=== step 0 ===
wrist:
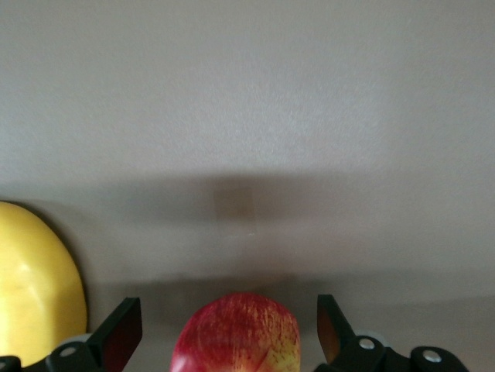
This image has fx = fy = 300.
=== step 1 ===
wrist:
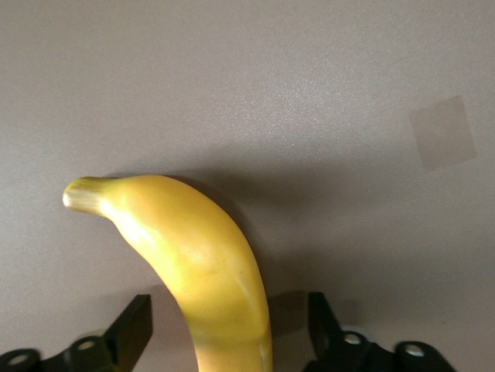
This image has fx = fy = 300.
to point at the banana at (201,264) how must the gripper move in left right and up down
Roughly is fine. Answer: 1 cm to the left; 3 cm up.
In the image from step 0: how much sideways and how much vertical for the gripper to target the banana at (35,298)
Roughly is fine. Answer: 11 cm to the left; 0 cm up.
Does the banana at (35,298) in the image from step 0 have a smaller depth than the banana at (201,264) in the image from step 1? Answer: No.
